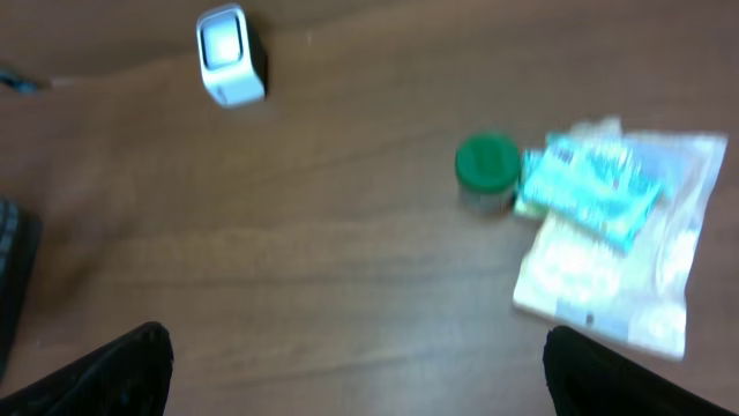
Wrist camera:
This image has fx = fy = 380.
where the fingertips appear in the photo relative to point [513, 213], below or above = below
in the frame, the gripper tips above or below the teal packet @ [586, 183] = below
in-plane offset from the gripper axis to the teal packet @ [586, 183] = 8.5 in to the right and 2.4 in down
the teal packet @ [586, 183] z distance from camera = 14.6 in
